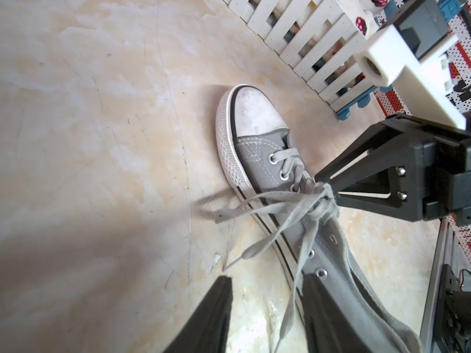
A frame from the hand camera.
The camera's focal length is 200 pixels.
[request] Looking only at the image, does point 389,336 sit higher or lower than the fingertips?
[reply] lower
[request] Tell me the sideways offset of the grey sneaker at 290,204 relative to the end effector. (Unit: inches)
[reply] 0.8 in to the right
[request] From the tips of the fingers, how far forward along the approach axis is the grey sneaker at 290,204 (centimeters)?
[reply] 6.4 cm
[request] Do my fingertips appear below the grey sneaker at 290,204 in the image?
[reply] yes
